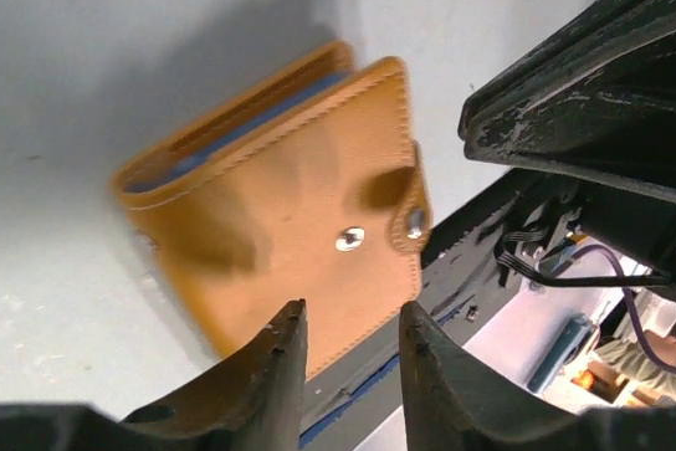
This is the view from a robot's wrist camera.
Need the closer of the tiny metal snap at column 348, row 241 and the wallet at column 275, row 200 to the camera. wallet
